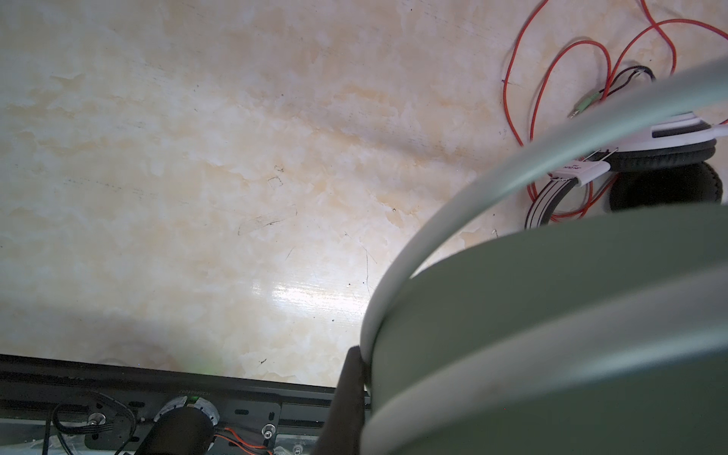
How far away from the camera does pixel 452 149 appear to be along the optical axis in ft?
1.05

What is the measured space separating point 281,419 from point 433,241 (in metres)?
0.38

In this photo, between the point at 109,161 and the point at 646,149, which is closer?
the point at 109,161

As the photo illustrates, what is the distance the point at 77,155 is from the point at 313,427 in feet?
1.28

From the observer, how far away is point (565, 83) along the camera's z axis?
13.30 inches

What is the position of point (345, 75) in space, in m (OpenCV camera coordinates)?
(-0.025, -0.149, 0.288)

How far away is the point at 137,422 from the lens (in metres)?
0.28

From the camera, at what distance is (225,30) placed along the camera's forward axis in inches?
10.29

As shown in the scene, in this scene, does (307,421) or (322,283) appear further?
(307,421)

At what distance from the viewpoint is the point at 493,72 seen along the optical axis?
1.045ft

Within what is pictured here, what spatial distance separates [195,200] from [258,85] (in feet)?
0.44

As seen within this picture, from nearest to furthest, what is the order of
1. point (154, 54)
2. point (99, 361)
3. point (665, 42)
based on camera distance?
point (154, 54)
point (99, 361)
point (665, 42)

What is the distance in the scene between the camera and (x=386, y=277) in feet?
0.25

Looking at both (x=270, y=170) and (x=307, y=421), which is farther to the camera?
(x=307, y=421)

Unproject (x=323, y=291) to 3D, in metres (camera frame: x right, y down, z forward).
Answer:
(-0.054, 0.087, 0.315)

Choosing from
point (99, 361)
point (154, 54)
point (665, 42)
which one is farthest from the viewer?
point (665, 42)

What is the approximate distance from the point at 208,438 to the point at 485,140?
0.46 metres

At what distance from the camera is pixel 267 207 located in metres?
0.29

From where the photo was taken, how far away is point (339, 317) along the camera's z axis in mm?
323

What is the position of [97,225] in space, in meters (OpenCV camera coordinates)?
(-0.280, 0.009, 0.263)

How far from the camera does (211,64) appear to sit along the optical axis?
0.26 metres

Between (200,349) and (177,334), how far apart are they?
0.03 meters

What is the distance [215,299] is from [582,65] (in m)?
0.54
